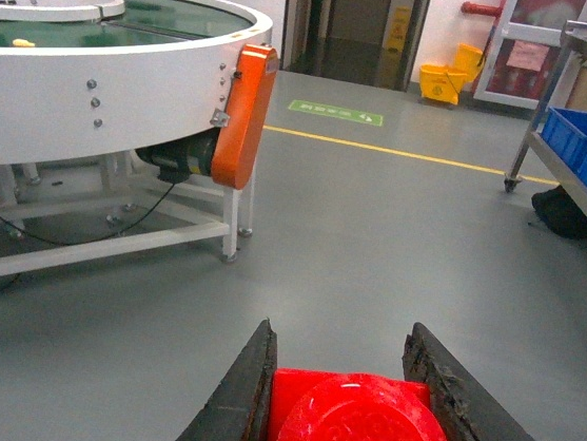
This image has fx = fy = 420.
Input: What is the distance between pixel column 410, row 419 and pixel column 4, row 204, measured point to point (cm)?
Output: Around 188.2 centimeters
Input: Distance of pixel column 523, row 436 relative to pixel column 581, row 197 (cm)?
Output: Around 208.0 centimeters
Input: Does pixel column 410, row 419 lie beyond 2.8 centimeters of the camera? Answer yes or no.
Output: Yes
